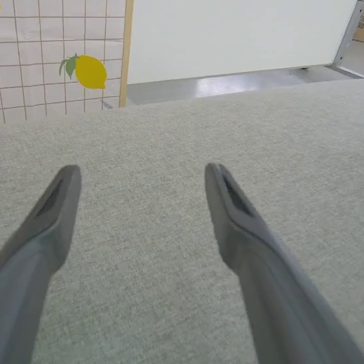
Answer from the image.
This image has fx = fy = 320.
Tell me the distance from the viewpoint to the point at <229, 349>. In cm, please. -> 12.7
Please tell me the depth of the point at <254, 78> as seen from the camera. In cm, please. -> 133.7
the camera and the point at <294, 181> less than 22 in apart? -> yes
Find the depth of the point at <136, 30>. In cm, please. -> 90.6
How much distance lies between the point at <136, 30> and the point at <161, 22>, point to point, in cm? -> 8.9
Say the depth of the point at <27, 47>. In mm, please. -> 615
